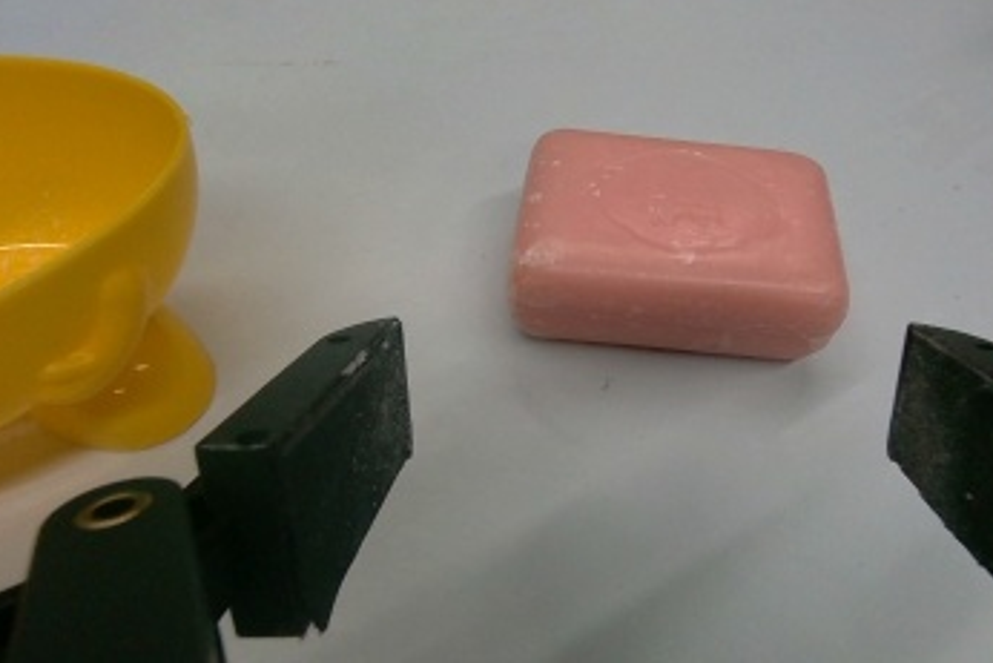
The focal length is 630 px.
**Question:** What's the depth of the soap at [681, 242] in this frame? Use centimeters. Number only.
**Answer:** 13.8

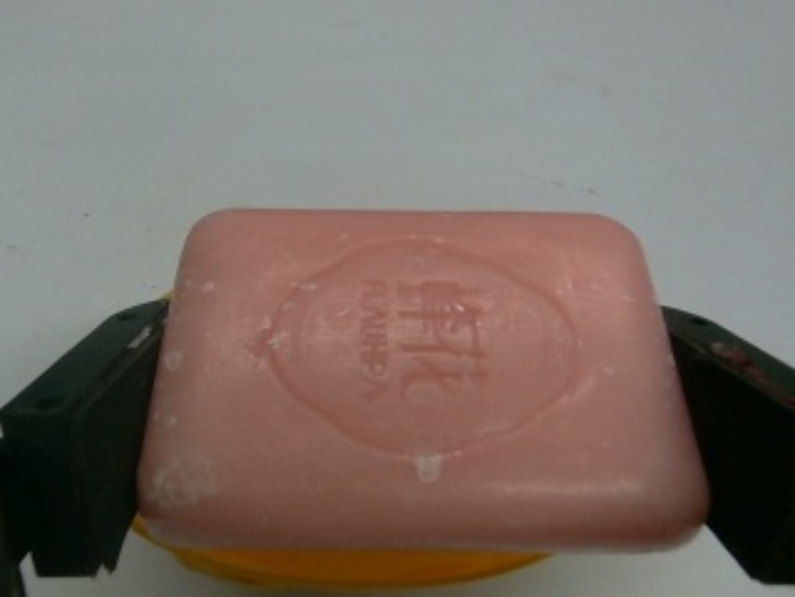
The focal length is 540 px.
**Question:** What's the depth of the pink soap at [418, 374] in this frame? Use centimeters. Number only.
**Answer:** 6.6

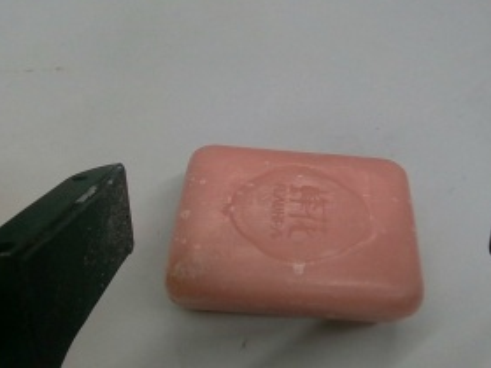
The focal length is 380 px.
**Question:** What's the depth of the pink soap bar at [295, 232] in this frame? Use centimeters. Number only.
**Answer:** 11.4

